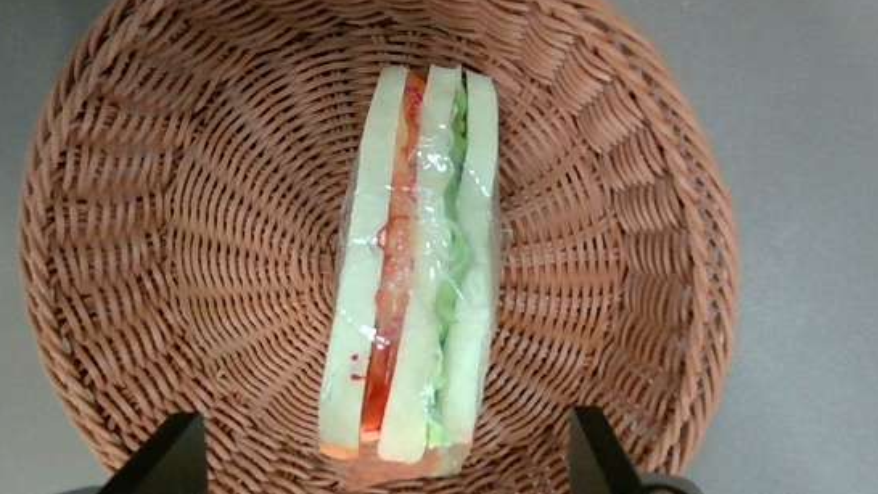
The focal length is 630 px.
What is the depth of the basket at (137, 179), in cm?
25.6
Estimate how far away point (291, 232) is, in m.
0.290
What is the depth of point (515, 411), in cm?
29.7
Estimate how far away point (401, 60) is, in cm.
27.1
